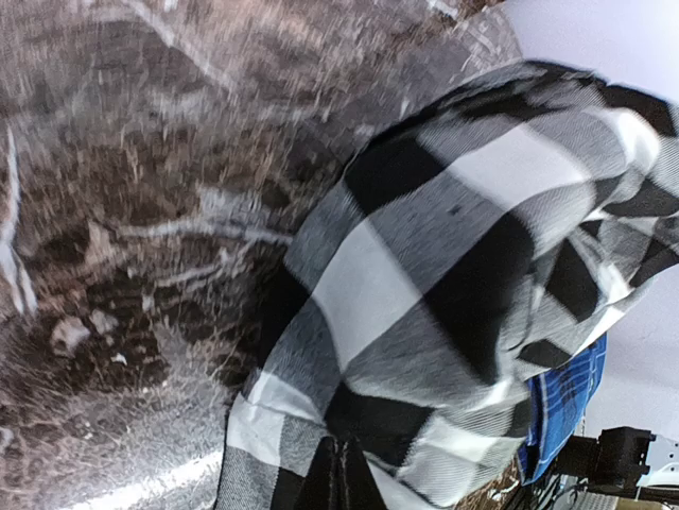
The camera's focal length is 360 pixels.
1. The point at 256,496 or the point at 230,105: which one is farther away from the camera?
point at 230,105
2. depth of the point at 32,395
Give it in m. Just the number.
0.098
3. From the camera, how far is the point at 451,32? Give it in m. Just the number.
0.313
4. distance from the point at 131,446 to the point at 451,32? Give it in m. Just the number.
0.418
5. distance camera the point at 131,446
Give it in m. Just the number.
0.119
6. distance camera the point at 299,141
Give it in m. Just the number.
0.185
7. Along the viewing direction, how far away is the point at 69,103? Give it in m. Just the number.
0.113
